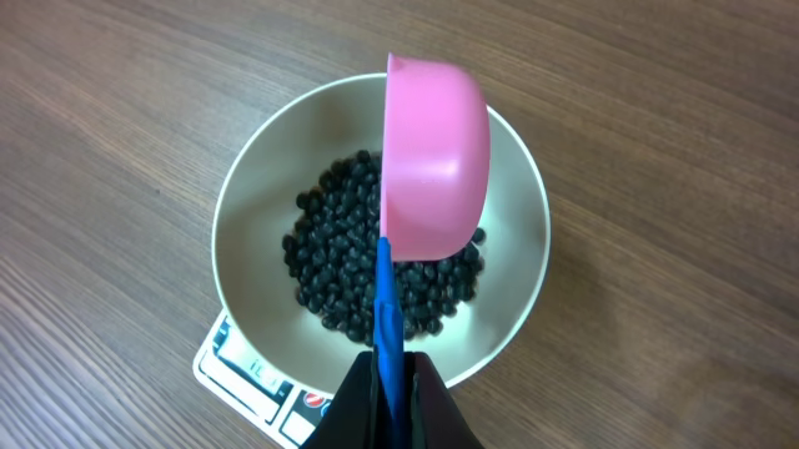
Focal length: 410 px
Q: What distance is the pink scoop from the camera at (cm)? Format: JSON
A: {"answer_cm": 11.8}
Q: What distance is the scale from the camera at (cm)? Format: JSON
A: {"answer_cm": 26.2}
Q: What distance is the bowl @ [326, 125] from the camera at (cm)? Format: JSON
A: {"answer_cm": 24.0}
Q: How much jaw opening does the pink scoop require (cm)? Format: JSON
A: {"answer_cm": 3.2}
